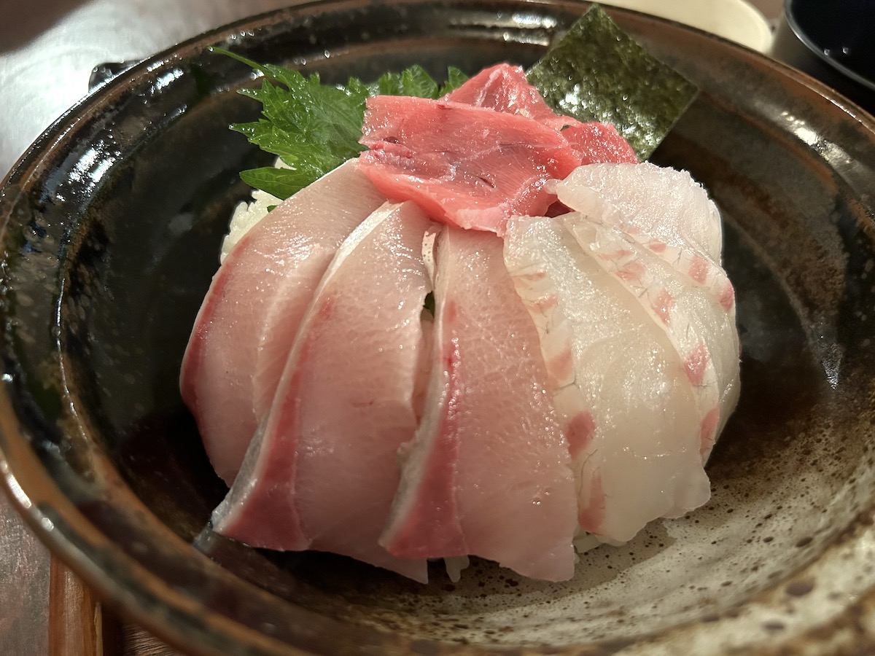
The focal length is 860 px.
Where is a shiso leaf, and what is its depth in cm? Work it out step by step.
Position in the image: (316, 119)
Opposite edges: (240, 175), (459, 70)
Size in the image = sqrt((459 - 240)**2 + (175 - 70)**2) = 243 px
True size ~ 5.2 cm
Depth = focal length * true size / size in the image = 860 * 5.2 / 243 = 18.4 cm
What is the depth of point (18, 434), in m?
0.123
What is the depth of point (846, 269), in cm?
17.2
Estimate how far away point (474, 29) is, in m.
0.216
